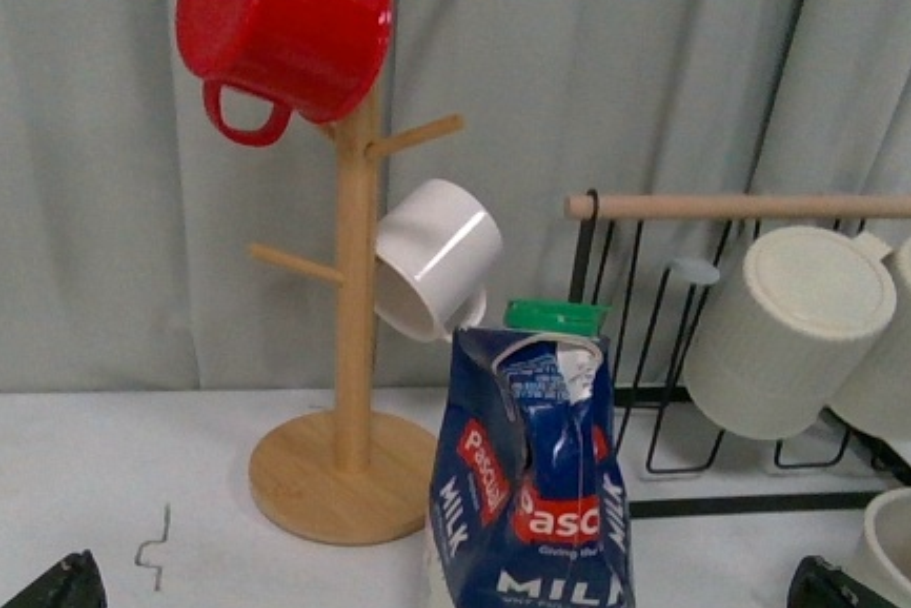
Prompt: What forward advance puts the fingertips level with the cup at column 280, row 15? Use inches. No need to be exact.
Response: ~11 inches

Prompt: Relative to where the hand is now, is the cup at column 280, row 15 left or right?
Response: left

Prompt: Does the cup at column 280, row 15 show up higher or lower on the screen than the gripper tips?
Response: higher

